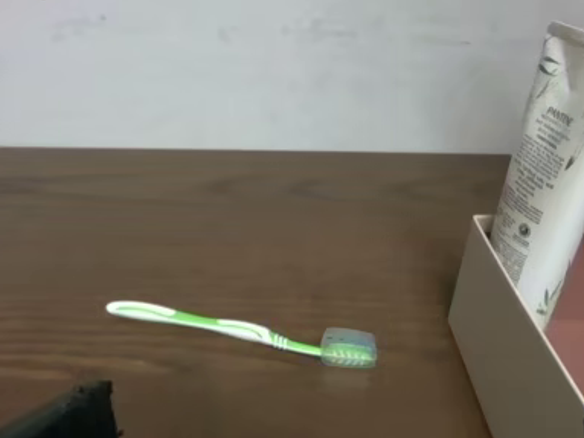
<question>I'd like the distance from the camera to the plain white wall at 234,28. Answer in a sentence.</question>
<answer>The plain white wall at 234,28 is at a depth of 544 millimeters.</answer>
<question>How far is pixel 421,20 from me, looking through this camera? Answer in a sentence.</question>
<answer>The camera sees pixel 421,20 at a depth of 543 millimeters.</answer>
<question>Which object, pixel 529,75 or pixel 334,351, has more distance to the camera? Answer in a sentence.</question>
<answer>As for pixel 529,75 and pixel 334,351, the farther away is pixel 529,75.</answer>
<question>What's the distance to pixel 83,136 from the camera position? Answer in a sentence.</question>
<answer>The picture puts pixel 83,136 at a depth of 605 millimeters.</answer>
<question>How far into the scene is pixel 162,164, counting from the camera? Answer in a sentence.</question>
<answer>The distance between the lens and pixel 162,164 is 578 millimeters.</answer>
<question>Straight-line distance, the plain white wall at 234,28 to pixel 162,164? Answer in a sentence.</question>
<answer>Measured point to point, the plain white wall at 234,28 and pixel 162,164 are 169 millimeters apart.</answer>
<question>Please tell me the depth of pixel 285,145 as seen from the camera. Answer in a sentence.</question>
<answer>The estimated depth of pixel 285,145 from the camera is 619 millimeters.</answer>
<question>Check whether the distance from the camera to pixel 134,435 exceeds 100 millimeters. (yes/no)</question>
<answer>yes</answer>
